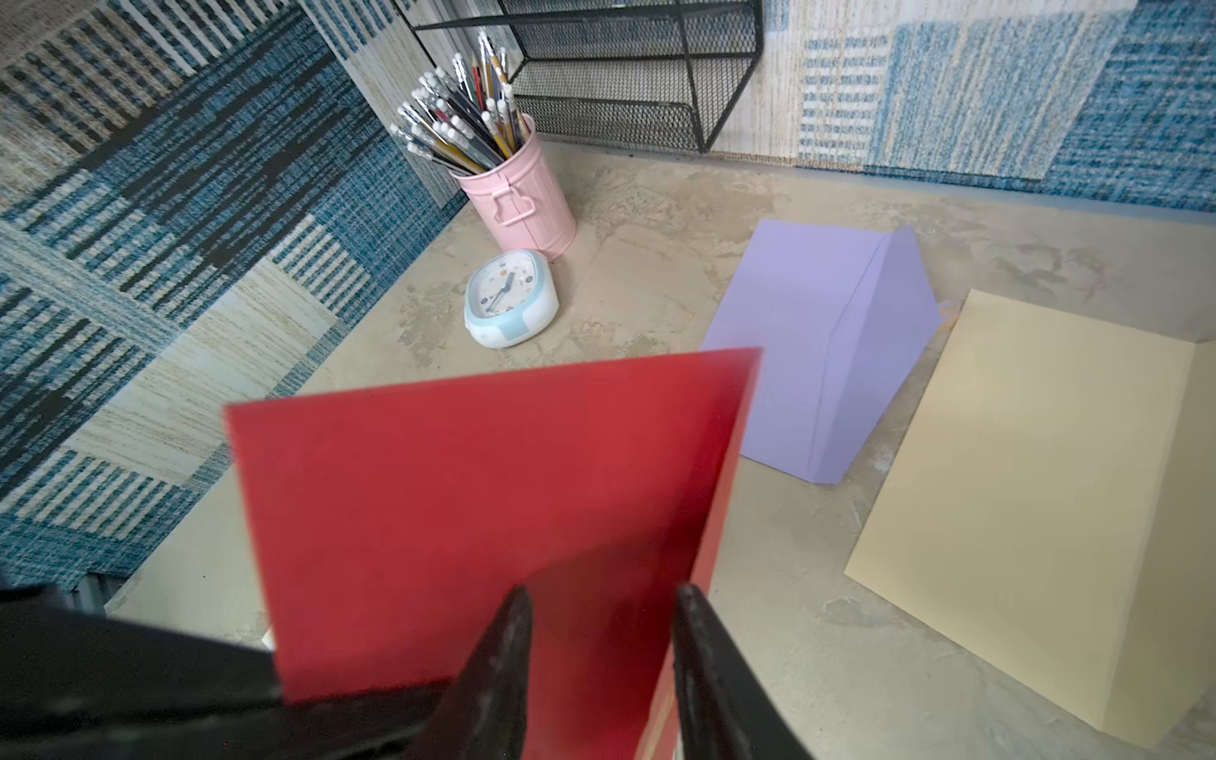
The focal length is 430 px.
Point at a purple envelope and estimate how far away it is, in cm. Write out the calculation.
Pixel: (829, 294)
Edge pixels: (726, 293), (904, 378)
Size in pixels = sqrt((904 - 726)^2 + (378 - 293)^2) = 197 px
Actual size: about 14.8 cm
Distance = focal length * actual size / size in pixels = 430 * 14.8 / 197 = 32.3 cm
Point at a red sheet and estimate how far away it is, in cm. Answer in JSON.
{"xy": [428, 494], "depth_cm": 8.0}
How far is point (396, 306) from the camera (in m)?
0.54
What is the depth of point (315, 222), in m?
0.53
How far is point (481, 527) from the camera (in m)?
0.09
